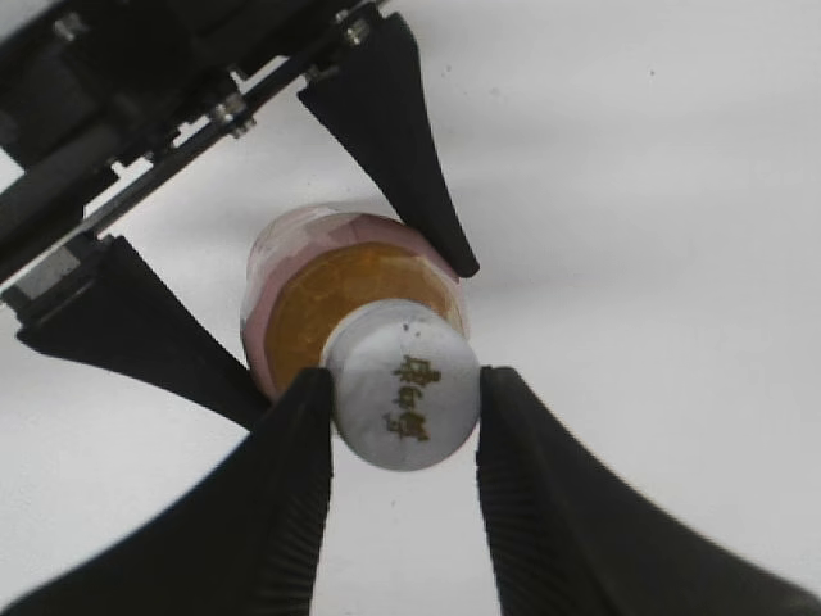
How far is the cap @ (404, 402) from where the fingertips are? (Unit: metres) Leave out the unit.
0.006
